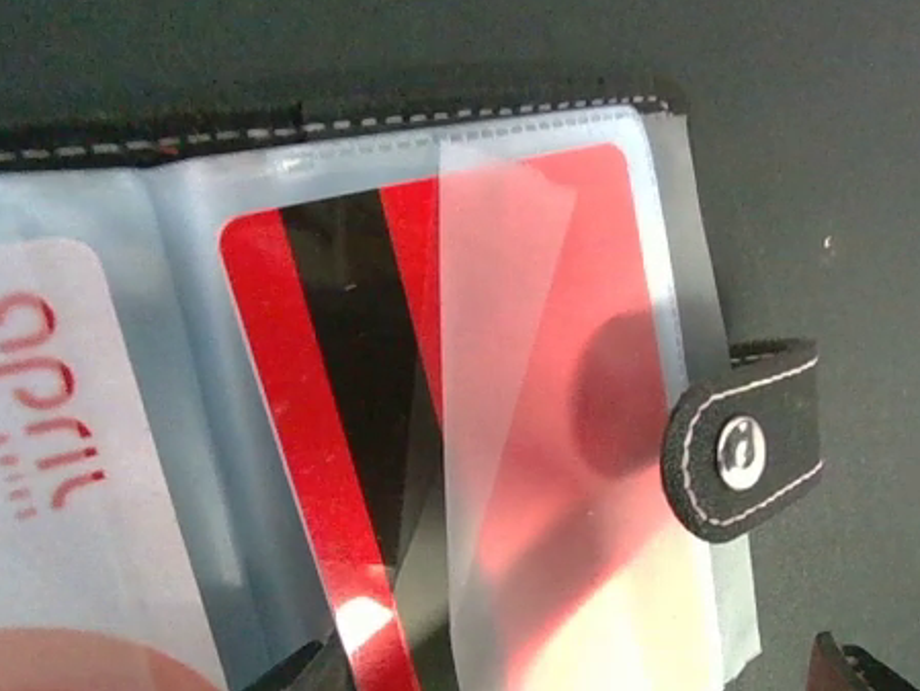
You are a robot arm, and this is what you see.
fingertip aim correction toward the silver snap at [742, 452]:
right: 0.8 inches, up: 0.8 inches
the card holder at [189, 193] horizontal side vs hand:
left
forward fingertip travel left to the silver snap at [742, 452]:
0.8 inches
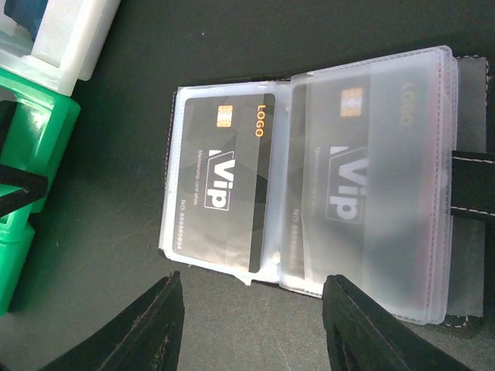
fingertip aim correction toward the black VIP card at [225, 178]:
left: 0.5 inches, up: 0.4 inches
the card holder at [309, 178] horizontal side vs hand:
right
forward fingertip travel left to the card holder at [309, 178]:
1.8 inches
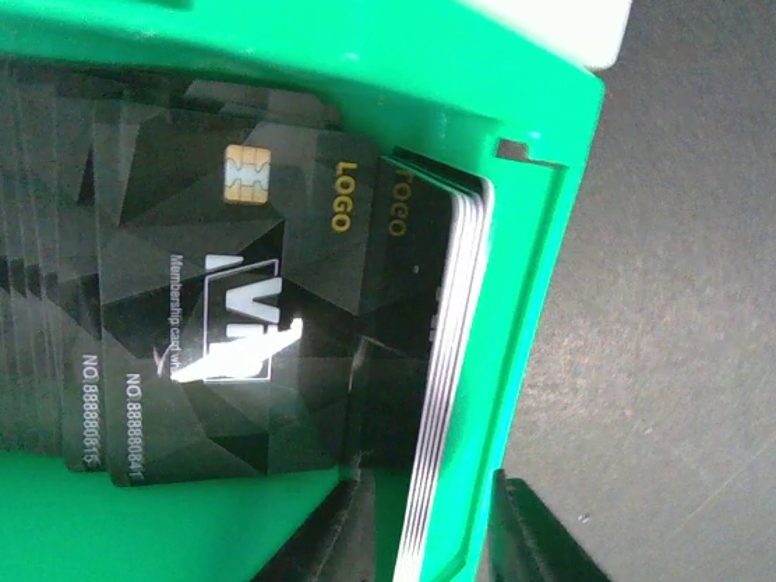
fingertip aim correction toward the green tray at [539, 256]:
right: 0.7 inches, up: 1.5 inches
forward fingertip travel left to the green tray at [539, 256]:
0.8 inches
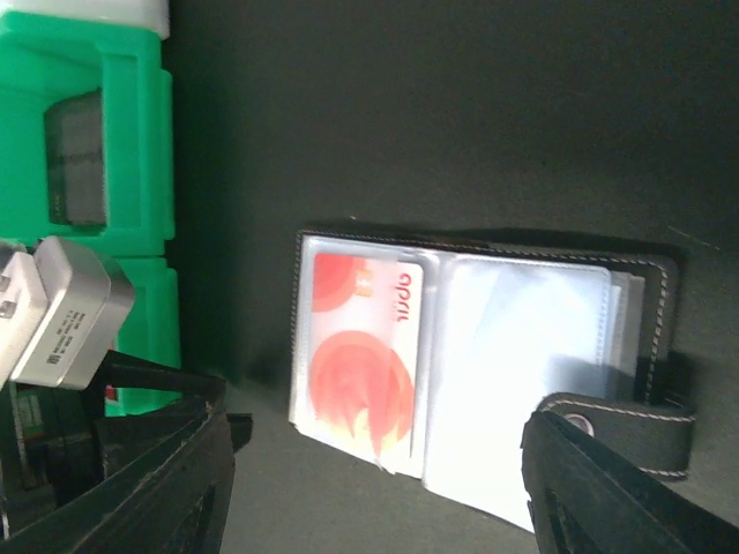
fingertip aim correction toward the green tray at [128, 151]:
left: 5.3 inches, up: 1.1 inches
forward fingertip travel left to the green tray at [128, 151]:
6.9 inches
